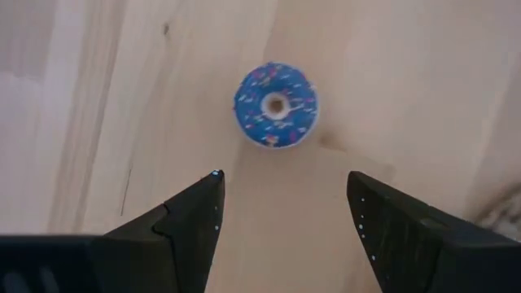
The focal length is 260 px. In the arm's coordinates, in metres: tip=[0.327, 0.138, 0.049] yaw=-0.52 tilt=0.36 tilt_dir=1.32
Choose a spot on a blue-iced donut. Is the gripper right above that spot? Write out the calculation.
Blue-iced donut: pixel (275, 103)
Where the gripper would land: (285, 174)
Gap right in the picture ≈ -0.006 m
Gap up in the picture ≈ 0.041 m
Picture right, in the arm's axes = (cos(yaw), sin(yaw)) = (cos(-0.52), sin(-0.52)) = (0.868, -0.497)
Picture up, in the arm's axes = (-sin(yaw), cos(yaw)) = (0.497, 0.868)
Move = gap right * picture right + gap up * picture up = -0.006 * (0.868, -0.497) + 0.041 * (0.497, 0.868) = (0.015, 0.039) m
Target = tip + move = (0.327, 0.138) + (0.015, 0.039) = (0.342, 0.177) m
Length of the move = sqrt(0.015^2 + 0.039^2) = 0.042 m
Lined up (within 0.02 m)? 0.042 >= 0.02, so no
